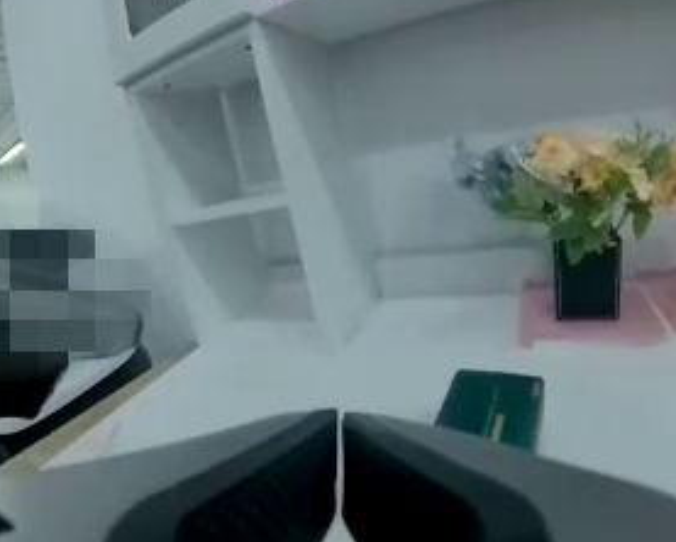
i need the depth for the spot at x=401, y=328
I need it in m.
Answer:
approx. 0.613 m
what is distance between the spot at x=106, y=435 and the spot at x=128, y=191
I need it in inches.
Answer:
approx. 29.6 in
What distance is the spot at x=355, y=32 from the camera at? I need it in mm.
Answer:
approx. 574 mm
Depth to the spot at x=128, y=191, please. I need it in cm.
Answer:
approx. 98.5 cm
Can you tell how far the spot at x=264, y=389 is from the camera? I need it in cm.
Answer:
approx. 52.6 cm
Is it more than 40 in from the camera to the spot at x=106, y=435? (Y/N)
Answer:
N
